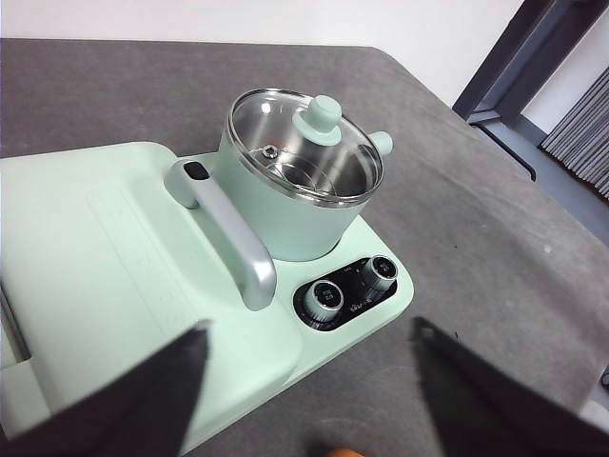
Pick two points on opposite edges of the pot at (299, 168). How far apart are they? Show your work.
Physical size ≈ 14.4 cm
Opposite edges: (224, 128), (358, 213)
Size in pixels = √((358 - 224)² + (213 - 128)²) = 159 px
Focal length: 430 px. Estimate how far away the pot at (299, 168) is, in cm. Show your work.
Depth = focal length × physical size / size in pixels = 430 × 14.4 / 159 = 38.9 cm
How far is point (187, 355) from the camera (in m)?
0.103
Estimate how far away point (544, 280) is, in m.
0.673
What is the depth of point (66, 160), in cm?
35.6
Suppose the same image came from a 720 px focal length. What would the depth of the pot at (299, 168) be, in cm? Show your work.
Depth = focal length × physical size / size in pixels = 720 × 14.4 / 159 = 65.2 cm
